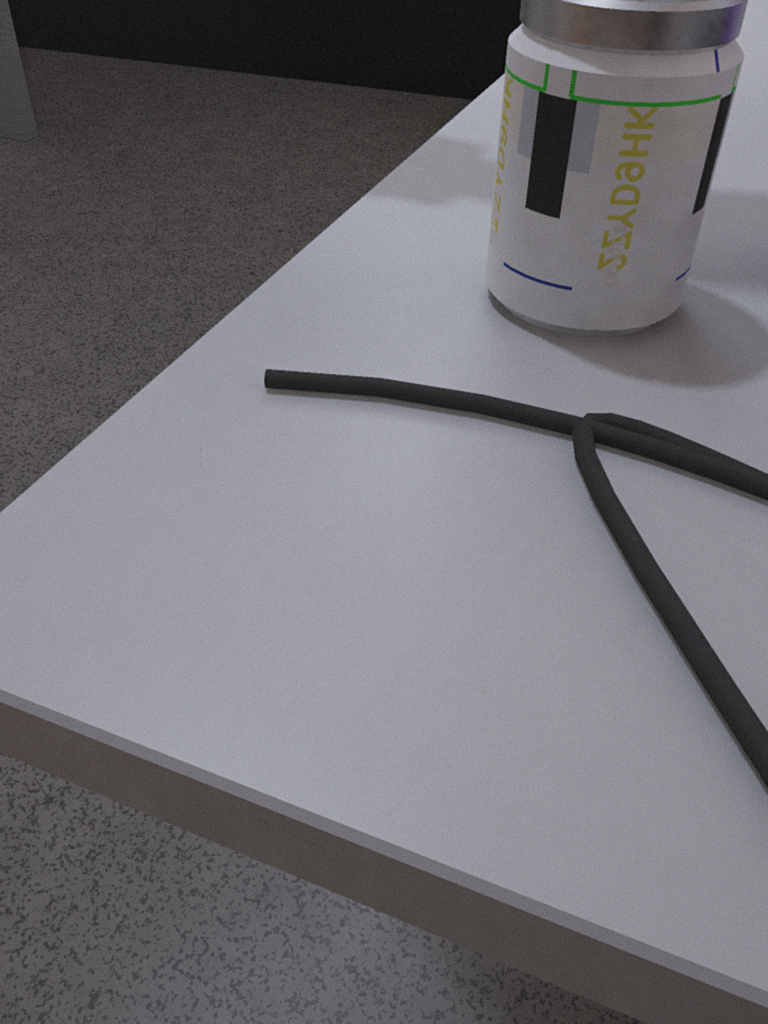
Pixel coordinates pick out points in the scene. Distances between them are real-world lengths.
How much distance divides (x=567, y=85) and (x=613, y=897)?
0.805 ft

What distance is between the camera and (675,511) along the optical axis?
10.65 inches

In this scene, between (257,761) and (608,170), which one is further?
(608,170)

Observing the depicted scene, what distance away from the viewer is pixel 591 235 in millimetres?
319

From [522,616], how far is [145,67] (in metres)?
3.633

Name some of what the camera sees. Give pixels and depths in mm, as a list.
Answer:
- jar [608, 157]: 301 mm

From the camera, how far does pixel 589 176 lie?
0.306 m

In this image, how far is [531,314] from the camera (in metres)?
0.348

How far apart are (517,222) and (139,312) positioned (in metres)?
1.693

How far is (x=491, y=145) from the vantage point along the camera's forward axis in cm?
51.7

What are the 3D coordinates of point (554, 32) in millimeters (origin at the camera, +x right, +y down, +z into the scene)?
(56, -156, 291)

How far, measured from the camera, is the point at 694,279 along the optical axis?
1.279 ft

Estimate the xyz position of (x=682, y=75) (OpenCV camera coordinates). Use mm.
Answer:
(95, -139, 285)

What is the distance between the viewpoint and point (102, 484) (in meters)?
0.276

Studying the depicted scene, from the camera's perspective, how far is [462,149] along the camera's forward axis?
51.1 centimetres

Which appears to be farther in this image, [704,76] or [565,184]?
[565,184]

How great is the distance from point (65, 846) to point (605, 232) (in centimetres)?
91.5

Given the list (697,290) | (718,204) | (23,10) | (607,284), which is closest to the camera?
(607,284)
